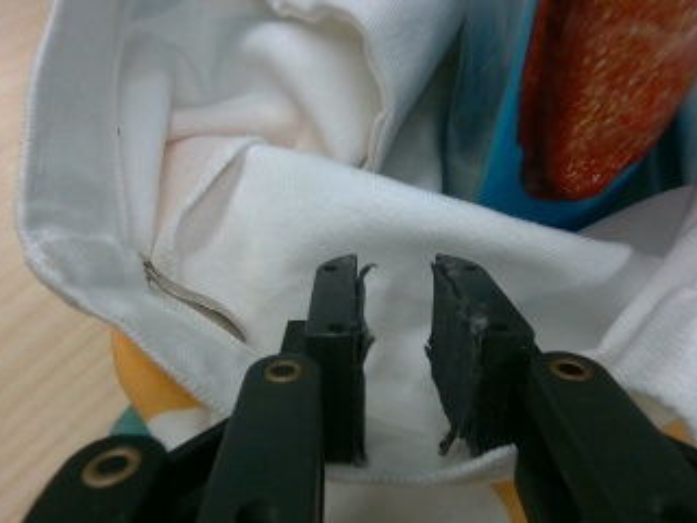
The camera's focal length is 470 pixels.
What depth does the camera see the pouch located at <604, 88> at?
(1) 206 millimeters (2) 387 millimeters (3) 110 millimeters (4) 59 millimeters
3
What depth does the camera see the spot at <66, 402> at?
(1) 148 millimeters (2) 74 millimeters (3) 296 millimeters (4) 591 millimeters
1
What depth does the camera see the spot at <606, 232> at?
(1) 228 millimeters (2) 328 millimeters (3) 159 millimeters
3
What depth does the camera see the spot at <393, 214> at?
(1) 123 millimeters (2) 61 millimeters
1
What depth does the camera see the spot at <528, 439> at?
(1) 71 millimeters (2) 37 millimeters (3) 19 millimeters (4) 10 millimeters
1
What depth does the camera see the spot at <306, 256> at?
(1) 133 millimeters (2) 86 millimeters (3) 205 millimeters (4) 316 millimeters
1
